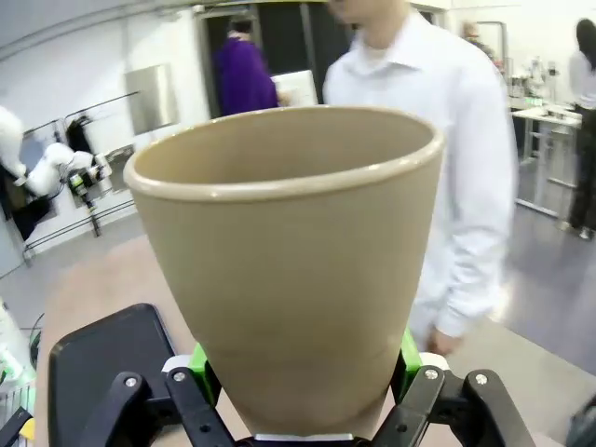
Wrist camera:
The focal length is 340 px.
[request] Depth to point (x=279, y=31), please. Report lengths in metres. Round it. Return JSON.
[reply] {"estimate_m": 4.0}
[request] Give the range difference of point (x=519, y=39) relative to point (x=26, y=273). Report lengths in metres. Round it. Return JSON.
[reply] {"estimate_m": 1.3}
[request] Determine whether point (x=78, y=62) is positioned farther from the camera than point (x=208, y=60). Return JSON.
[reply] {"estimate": false}
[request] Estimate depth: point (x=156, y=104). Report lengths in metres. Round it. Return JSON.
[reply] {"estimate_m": 3.6}
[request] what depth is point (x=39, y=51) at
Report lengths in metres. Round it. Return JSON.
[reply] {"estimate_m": 2.5}
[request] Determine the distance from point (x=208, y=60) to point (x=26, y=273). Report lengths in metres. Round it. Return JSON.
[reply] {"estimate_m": 3.3}
